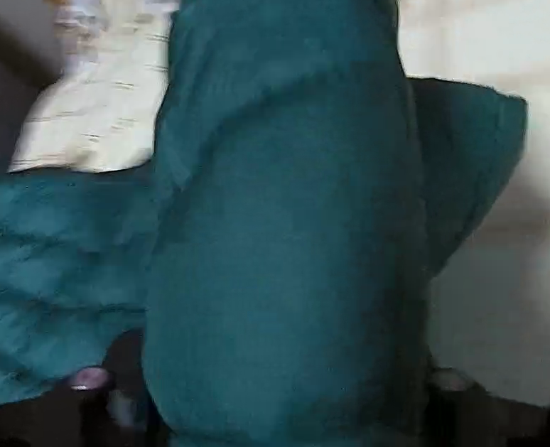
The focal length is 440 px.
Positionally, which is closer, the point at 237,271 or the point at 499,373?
the point at 237,271

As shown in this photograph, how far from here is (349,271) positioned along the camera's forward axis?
0.07 m

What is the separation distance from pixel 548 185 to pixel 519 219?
0.94 inches

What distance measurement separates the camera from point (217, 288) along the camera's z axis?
71 millimetres

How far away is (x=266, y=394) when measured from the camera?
6.2 centimetres

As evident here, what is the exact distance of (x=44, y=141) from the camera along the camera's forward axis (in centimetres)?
77.6

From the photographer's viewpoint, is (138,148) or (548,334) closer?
(548,334)

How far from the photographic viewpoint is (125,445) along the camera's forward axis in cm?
7.3

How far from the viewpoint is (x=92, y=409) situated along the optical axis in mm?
77

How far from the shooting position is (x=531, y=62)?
22.3 centimetres

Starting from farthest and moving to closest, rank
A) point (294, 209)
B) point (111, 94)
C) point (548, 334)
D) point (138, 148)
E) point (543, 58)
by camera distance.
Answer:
point (111, 94), point (138, 148), point (543, 58), point (548, 334), point (294, 209)

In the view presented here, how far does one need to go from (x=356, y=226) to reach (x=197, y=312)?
1.19 inches

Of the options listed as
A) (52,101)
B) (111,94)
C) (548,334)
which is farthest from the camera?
(52,101)

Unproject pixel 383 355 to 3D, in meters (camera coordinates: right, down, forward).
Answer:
(0.017, 0.021, 0.064)

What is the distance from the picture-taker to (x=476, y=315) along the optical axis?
0.18 meters

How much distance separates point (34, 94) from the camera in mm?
1455

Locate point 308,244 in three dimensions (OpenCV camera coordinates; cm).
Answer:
(0.5, 0.3, 6.7)

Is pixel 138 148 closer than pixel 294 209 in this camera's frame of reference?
No

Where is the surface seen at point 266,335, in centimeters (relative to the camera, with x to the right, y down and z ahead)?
(-0.1, 1.7, 6.5)

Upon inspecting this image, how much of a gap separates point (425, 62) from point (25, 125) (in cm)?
157.0

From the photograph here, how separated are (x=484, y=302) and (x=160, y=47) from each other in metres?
0.62

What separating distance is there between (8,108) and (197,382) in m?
1.68
